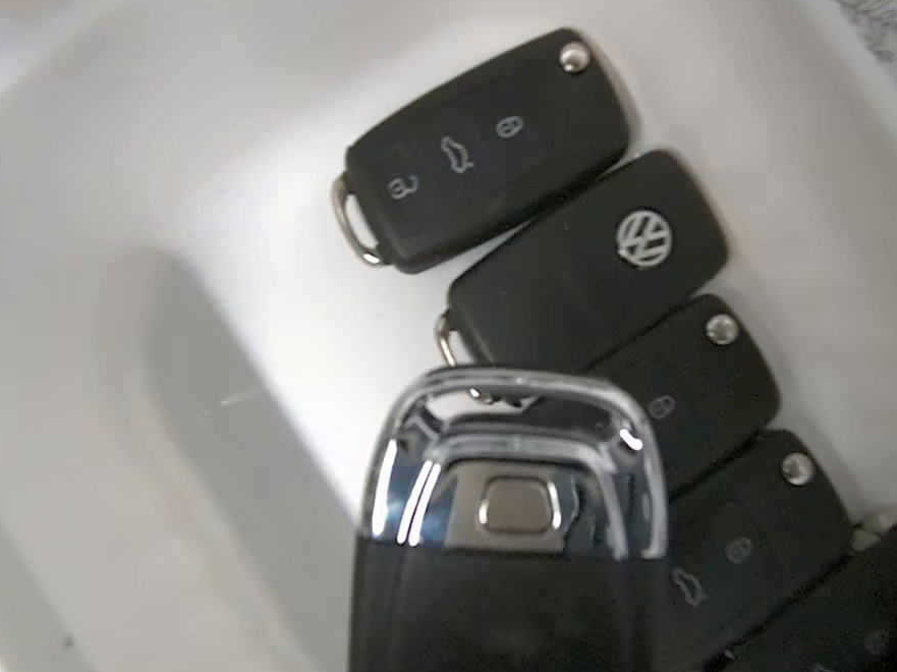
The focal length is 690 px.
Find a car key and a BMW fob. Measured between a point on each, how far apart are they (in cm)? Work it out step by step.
Car key: pixel (509, 138), depth: about 15.5 cm
BMW fob: pixel (516, 512), depth: about 8.1 cm
Gap in the image plane: about 6.0 cm
Depth gap = 15.5 - 8.1 = 7.4 cm
Distance = sqrt(gap in the image plane^2 + depth gap^2) = sqrt(6.0^2 + 7.4^2) = 9.5 cm
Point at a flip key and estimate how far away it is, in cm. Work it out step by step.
Pixel: (761, 528)
Opposite edges: (683, 495), (775, 613)
Span in the image = sqrt((775 - 683)^2 + (613 - 495)^2) = 150 px
True span: about 3.2 cm
Depth = focal length * true span / span in the image = 690 * 3.2 / 150 = 14.7 cm
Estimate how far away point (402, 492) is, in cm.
8.3
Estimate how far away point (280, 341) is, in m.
0.167
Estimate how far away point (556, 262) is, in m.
0.154
